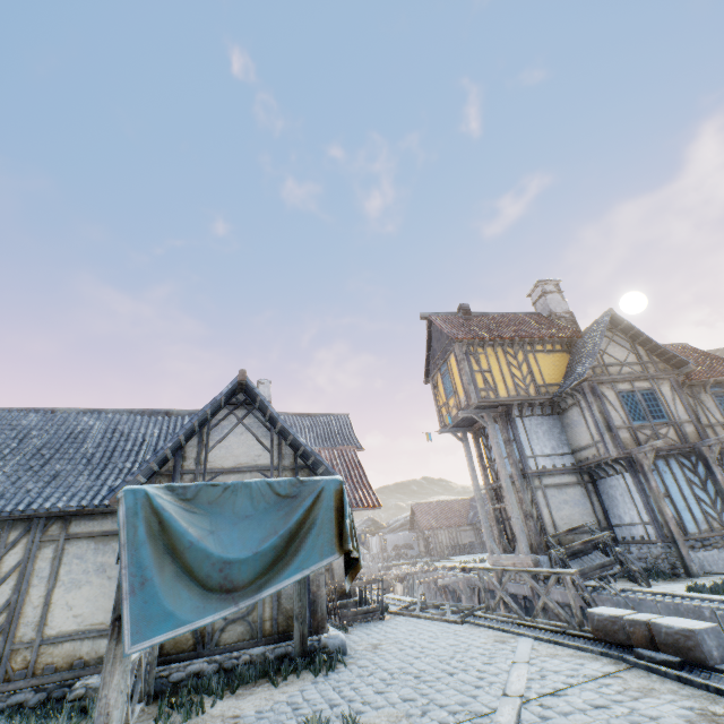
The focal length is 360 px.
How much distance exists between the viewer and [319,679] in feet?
21.1

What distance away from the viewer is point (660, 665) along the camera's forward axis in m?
5.23

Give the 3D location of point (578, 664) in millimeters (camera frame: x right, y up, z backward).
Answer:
(3404, -4754, -5688)

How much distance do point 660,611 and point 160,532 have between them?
11.4 meters

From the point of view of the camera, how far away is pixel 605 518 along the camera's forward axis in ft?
48.0

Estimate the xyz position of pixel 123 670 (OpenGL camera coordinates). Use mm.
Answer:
(-2870, -3716, -4363)

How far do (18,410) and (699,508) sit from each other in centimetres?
2214

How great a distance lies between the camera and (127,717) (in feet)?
16.4

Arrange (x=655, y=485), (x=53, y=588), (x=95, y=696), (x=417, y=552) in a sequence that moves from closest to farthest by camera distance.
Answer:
(x=95, y=696) → (x=53, y=588) → (x=655, y=485) → (x=417, y=552)

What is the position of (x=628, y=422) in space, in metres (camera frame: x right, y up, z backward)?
(10.36, -2.35, -14.08)

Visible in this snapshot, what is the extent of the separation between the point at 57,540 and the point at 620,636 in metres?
10.8

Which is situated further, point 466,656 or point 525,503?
point 525,503

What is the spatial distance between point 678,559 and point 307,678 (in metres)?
12.8

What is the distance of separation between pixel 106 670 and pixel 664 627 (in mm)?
7506

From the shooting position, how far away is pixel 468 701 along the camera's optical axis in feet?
16.0

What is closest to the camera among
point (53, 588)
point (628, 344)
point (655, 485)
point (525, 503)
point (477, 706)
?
point (477, 706)

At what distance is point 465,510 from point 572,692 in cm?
4251

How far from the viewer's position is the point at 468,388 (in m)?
15.8

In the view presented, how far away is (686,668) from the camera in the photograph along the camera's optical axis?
16.3 ft

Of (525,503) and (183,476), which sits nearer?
(183,476)

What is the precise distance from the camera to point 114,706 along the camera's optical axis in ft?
13.8

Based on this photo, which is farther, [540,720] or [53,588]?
[53,588]

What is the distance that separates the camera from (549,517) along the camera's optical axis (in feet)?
47.0
